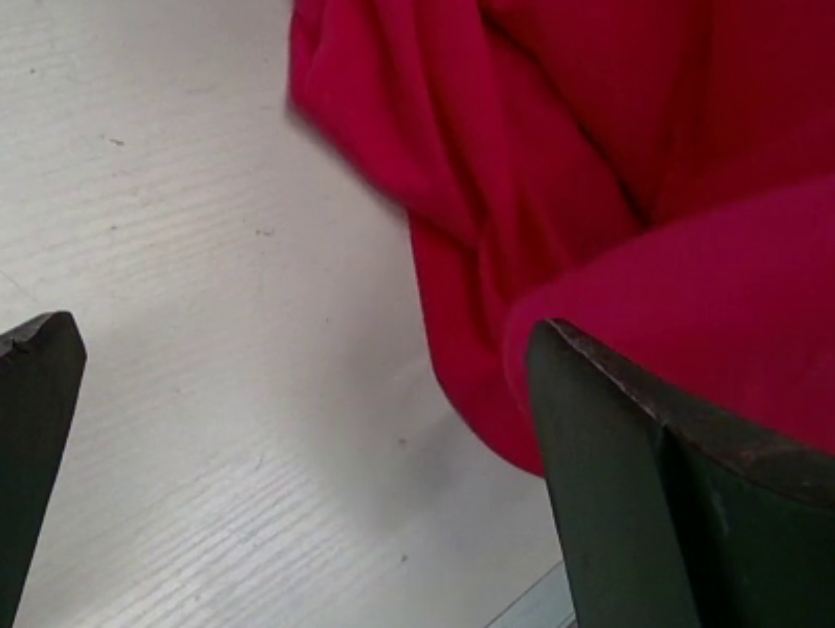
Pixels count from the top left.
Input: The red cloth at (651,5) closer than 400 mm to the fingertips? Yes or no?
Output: yes
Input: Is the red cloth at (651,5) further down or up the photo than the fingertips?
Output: up
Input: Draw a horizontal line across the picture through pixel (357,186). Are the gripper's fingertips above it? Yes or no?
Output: no
